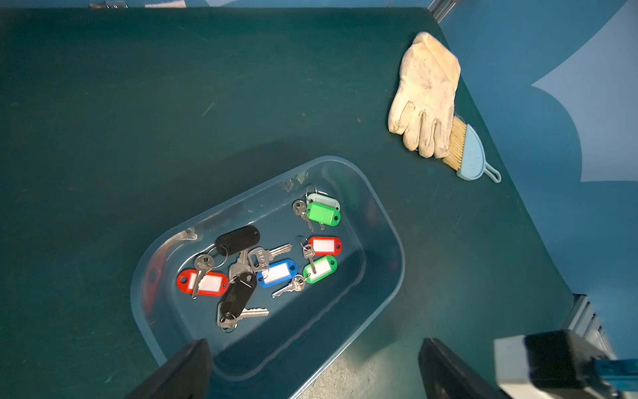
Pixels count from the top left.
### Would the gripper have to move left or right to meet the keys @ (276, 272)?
Left

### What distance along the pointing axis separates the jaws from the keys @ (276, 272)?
Approximately 0.137 meters

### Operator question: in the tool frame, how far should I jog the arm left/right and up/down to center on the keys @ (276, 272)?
Left 0.045 meters, then down 0.088 meters

